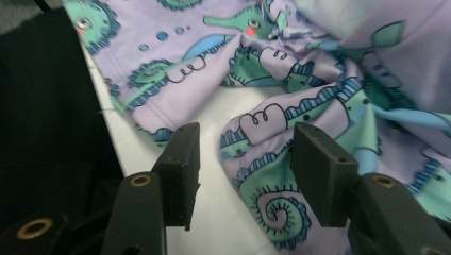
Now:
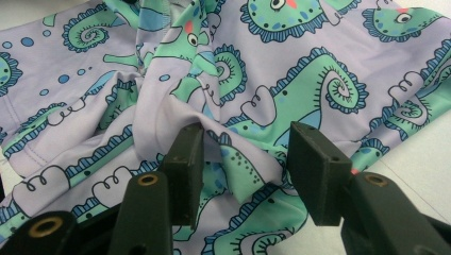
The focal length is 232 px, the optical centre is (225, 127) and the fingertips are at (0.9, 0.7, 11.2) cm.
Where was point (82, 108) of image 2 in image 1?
[203, 68]
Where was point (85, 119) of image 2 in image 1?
[208, 79]
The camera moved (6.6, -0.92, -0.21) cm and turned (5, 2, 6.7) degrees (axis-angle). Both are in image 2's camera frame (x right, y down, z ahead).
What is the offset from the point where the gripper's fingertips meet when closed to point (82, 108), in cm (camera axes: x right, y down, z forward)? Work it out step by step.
Same point in image 1: (203, 68)
Lens distortion: small
Corrected for the turn = (203, 68) rotated by (-5, -2, -6.7) degrees = (190, 92)
Parallax in x = 190 − 82 = 108 px
Pixels from centre = 190 − 225 = -35 px
Depth = (focal length × move right − pixels from centre × move ahead) ÷ parallax = (232 × 6.6 − (-35) × (-0.21)) ÷ 108 = (1531.2 − 7.35) ÷ 108 = 1523.85 ÷ 108 = 14.1 cm
Right of the camera = (x − centre x) × depth ÷ focal length = (82 − 225) × 14.1 ÷ 232 = -8.7 cm
Down from the camera = (y − centre y) × depth ÷ focal length = (108 − 127) × 14.1 ÷ 232 = -1.2 cm
From the fingertips = (right, down, depth) − fingertips = (-8.7, -1.2, 14.1) − (0.9, 0.7, 11.2) = (-9.6, -1.9, 2.9) cm
Would the fingertips close on that exact spot? no
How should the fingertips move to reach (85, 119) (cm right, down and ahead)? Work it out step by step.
Same point in image 1: (208, 79)
Lens distortion: small
Corrected for the turn = (208, 79) rotated by (-5, -2, -6.7) degrees = (196, 102)
Parallax in x = 196 − 85 = 111 px
Pixels from centre = 196 − 225 = -29 px
Depth = (focal length × move right − pixels from centre × move ahead) ÷ parallax = (232 × 6.6 − (-29) × (-0.21)) ÷ 111 = (1531.2 − 6.09) ÷ 111 = 1525.11 ÷ 111 = 13.7 cm
Right of the camera = (x − centre x) × depth ÷ focal length = (85 − 225) × 13.7 ÷ 232 = -8.3 cm
Down from the camera = (y − centre y) × depth ÷ focal length = (119 − 127) × 13.7 ÷ 232 = -0.5 cm
From the fingertips = (right, down, depth) − fingertips = (-8.3, -0.5, 13.7) − (0.9, 0.7, 11.2) = (-9.2, -1.2, 2.5) cm
Would the fingertips close on that exact spot? no
